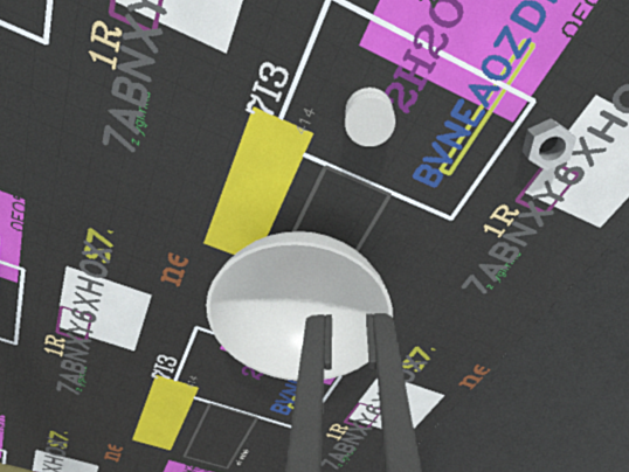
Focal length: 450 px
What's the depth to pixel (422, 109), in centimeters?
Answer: About 35.1 centimeters
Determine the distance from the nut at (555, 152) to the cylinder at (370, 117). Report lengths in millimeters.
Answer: About 155 millimeters
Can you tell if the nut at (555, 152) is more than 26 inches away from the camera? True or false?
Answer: False
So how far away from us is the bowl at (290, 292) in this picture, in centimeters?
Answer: About 45.6 centimeters
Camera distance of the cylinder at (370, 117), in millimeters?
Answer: About 330 millimeters
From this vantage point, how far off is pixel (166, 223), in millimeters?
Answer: About 426 millimeters
